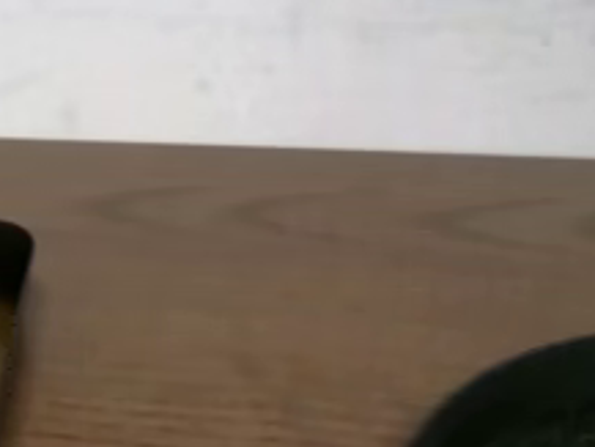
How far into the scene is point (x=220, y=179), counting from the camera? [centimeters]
57.5 cm.
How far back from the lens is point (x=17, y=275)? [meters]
0.406 m.
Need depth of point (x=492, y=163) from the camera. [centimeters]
64.0 cm.
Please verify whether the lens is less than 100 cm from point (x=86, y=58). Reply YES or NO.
YES.
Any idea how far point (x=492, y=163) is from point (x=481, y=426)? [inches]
12.0 in.
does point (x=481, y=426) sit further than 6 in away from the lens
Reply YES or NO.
YES.
